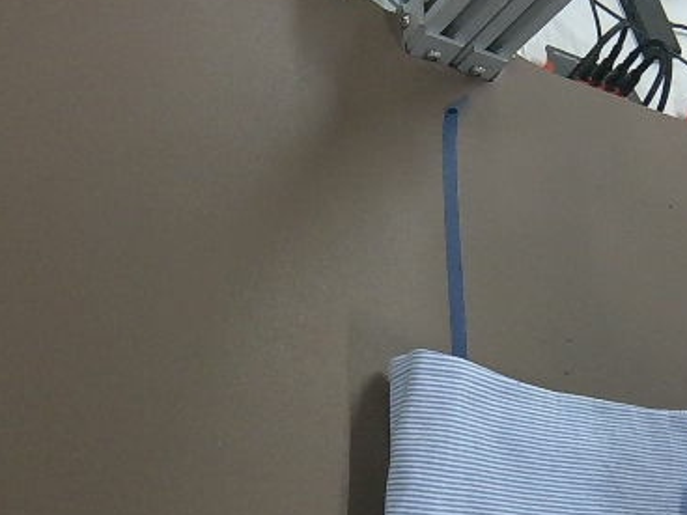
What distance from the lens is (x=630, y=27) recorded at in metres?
0.817

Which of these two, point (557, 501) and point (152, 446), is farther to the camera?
point (557, 501)

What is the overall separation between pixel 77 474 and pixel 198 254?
0.115 meters

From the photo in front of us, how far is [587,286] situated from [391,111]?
161mm

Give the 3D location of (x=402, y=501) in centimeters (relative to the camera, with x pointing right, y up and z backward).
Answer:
(2.6, -11.0, -38.6)

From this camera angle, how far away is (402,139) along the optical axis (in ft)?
1.645

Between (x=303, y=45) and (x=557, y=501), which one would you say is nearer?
(x=557, y=501)

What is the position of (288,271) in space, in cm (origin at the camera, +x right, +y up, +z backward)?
(-2.7, -0.7, -43.5)

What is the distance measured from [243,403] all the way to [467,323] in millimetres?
140

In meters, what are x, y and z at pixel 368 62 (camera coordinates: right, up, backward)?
(0.015, 0.114, -0.512)

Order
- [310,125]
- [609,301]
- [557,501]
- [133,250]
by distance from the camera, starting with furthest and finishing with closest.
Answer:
[609,301]
[310,125]
[557,501]
[133,250]

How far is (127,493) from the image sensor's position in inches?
14.19

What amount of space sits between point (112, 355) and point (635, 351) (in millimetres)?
314

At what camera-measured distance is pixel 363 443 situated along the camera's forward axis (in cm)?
41.7

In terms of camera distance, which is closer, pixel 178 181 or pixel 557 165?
pixel 178 181

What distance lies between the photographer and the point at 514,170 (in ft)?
1.754

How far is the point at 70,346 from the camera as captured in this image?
37.4cm

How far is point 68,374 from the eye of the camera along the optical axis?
36.9 cm

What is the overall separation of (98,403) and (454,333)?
0.190 metres

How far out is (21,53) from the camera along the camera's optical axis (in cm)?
41.6

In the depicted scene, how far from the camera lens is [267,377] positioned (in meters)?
0.408

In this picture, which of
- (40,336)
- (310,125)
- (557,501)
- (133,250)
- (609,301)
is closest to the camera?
(40,336)

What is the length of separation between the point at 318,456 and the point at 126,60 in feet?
0.703
